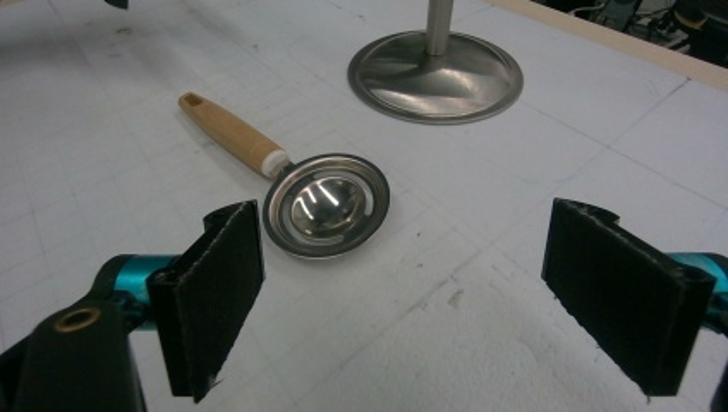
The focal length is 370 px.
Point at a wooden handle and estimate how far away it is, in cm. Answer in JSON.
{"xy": [230, 133], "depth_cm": 24.8}
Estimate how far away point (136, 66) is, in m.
0.346
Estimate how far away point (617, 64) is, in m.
0.320
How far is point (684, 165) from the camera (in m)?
0.237
